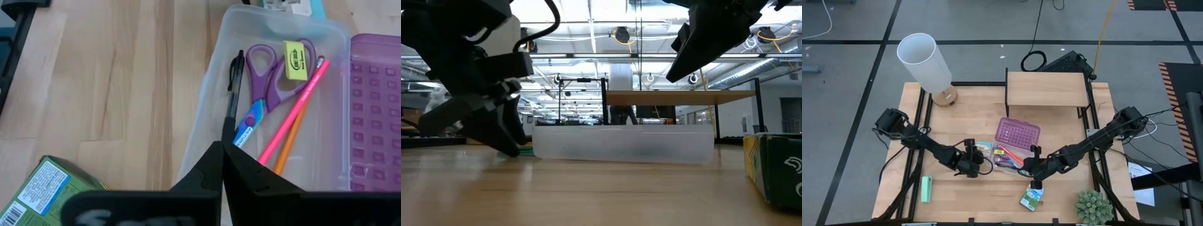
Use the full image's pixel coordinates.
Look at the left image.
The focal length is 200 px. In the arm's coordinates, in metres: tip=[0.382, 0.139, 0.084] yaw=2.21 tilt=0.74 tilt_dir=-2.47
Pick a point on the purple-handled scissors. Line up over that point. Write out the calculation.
Purple-handled scissors: at (270, 74)
Going straight down, the gripper lands at: (215, 168)
Error right in the picture ≈ 0.062 m
Error up in the picture ≈ 0.100 m
Picture right, in the arm's axes = (cos(yaw), sin(yaw)) = (cos(2.21), sin(2.21)) = (-0.597, 0.803)
Picture up, in the arm's axes = (-sin(yaw), cos(yaw)) = (-0.803, -0.597)
Move = error right × picture right + error up × picture up = 0.062 × (-0.597, 0.803) + 0.100 × (-0.803, -0.597) = (-0.117, -0.010) m
Goal = tip + move = (0.382, 0.139) + (-0.117, -0.010) = (0.265, 0.129) m
Length of the move = √((-0.117)² + (-0.010)²) = 0.117 m
Already lined up (within 0.02 m)? 0.117 ≥ 0.02, so no
